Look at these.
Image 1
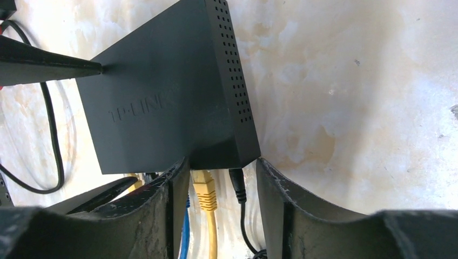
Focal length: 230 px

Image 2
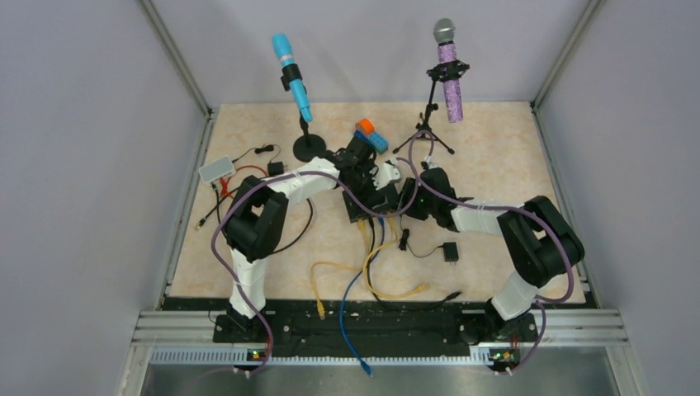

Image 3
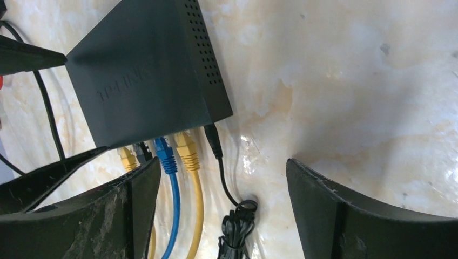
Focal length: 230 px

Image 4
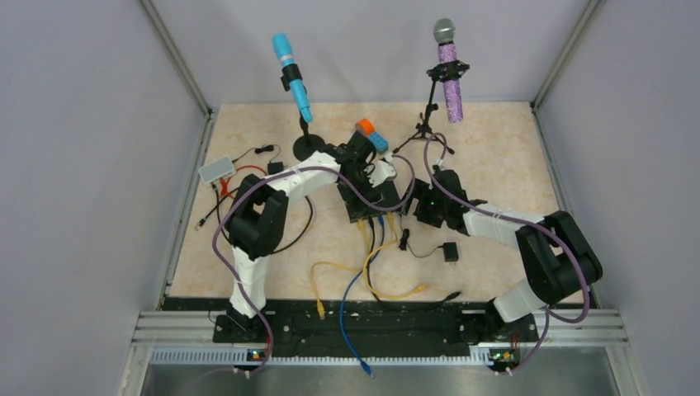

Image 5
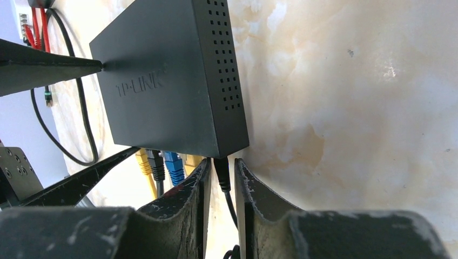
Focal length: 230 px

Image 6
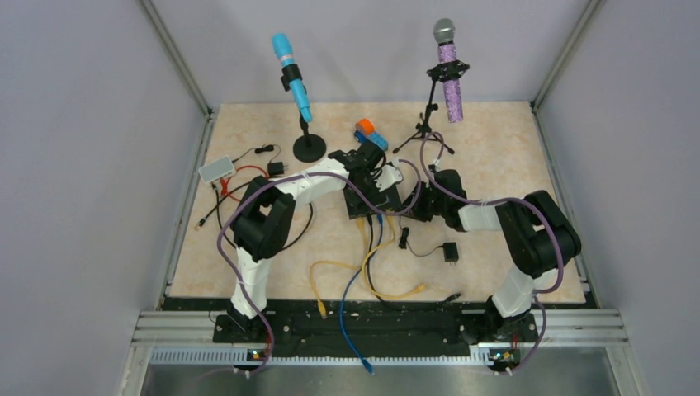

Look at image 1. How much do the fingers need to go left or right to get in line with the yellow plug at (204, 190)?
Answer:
left by 1.3 centimeters
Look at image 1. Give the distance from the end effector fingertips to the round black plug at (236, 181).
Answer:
1.4 centimeters
